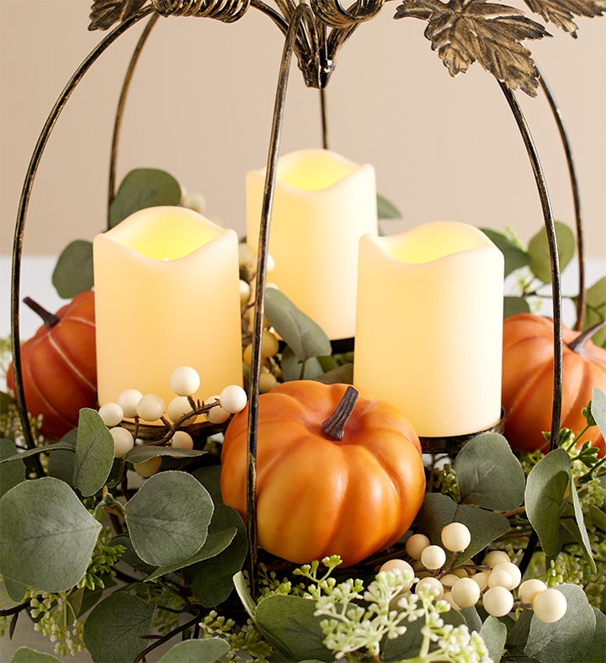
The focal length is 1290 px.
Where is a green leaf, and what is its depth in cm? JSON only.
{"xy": [548, 496], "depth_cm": 60.2}
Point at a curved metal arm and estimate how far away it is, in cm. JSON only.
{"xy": [24, 208], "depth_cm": 62.9}
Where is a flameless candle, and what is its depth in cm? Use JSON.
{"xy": [433, 326], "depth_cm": 64.2}
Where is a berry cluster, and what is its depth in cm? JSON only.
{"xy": [476, 578], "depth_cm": 59.4}
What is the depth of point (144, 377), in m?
0.66
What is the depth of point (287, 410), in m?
0.61
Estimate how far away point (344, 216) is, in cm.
74.5
